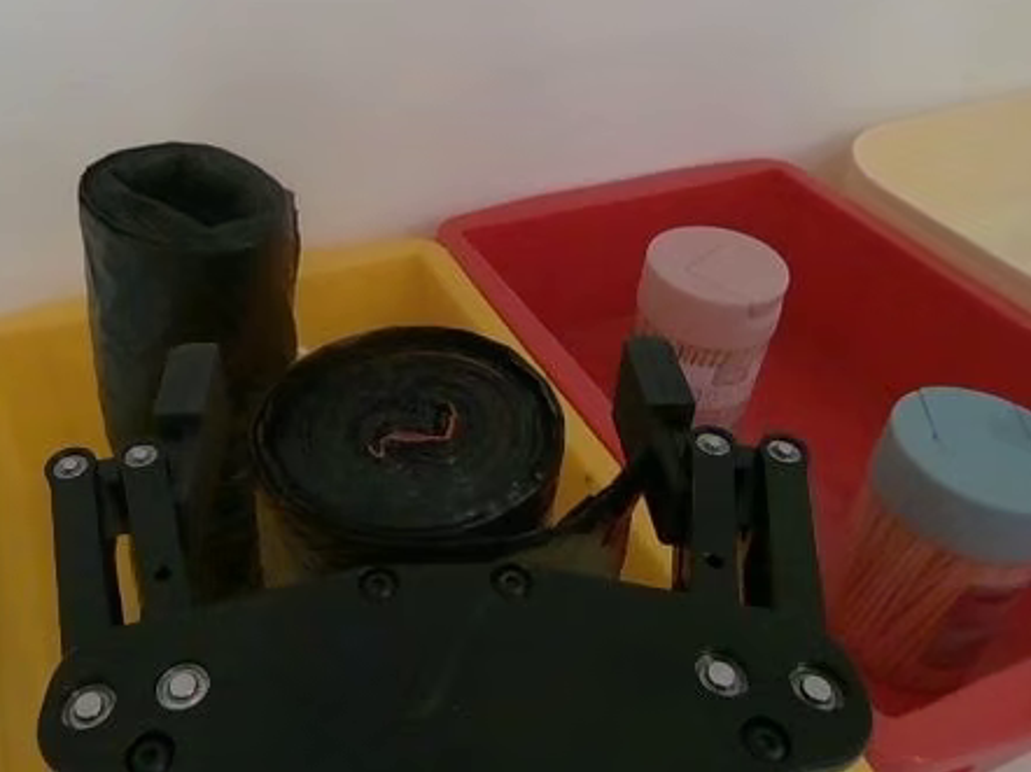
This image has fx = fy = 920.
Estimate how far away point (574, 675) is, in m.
0.105
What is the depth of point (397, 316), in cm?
37.3
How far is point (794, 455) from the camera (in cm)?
14.8
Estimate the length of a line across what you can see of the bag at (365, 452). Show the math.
True span ~ 5.0 cm
Endpoints: (255, 455), (561, 448)
Apparent span = sqrt((561 - 255)**2 + (455 - 448)**2) = 306 px
